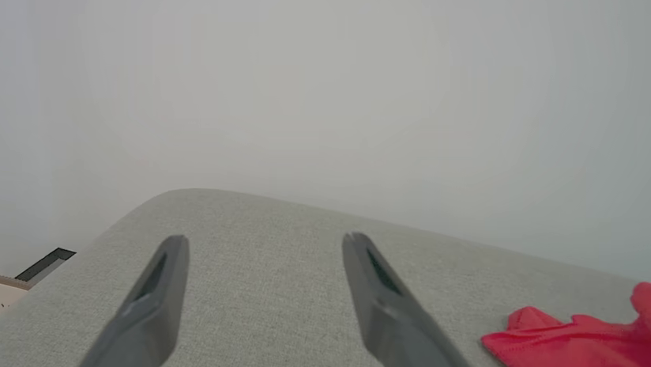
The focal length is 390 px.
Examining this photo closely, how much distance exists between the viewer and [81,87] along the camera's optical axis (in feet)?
2.108

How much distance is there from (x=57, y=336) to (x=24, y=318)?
0.124ft

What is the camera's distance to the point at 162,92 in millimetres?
632

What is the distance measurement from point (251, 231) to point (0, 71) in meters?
0.561

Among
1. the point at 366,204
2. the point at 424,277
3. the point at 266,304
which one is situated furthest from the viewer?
the point at 366,204

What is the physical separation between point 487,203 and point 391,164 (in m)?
0.170

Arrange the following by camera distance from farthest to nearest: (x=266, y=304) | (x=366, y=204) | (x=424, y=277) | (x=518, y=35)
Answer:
1. (x=366, y=204)
2. (x=518, y=35)
3. (x=424, y=277)
4. (x=266, y=304)

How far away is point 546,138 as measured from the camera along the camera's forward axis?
2.048 ft

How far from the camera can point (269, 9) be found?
56.0 cm

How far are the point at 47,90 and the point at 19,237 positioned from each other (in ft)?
1.014

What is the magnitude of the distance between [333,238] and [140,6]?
479 mm

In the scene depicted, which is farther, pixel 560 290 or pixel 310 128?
pixel 310 128

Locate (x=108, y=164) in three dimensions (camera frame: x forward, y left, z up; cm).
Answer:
(70.9, 42.5, 3.7)

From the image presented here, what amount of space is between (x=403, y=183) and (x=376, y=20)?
0.261m

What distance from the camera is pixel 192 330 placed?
276mm

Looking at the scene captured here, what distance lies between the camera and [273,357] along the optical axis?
267 mm

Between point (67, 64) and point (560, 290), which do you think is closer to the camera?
point (560, 290)

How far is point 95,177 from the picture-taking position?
0.724 metres

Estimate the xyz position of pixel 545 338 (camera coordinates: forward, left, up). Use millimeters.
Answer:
(293, -154, -110)

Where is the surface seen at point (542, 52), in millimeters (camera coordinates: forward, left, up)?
(568, -293, 178)

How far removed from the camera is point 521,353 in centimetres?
28.9

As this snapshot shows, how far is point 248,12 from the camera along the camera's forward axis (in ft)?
1.852
